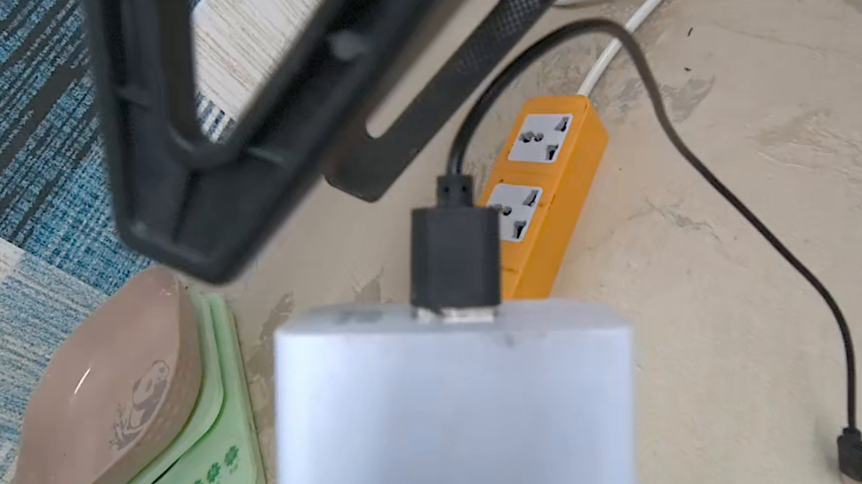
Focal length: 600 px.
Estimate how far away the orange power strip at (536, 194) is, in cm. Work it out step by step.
True span ≈ 5.9 cm
Endpoints: (489, 176), (581, 211)
Span in pixels = sqrt((581 - 489)^2 + (211 - 176)^2) = 98 px
Depth = focal length * true span / span in pixels = 600 * 5.9 / 98 = 36.1 cm
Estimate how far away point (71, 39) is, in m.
0.530
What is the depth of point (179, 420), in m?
0.364
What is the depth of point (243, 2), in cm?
65.0
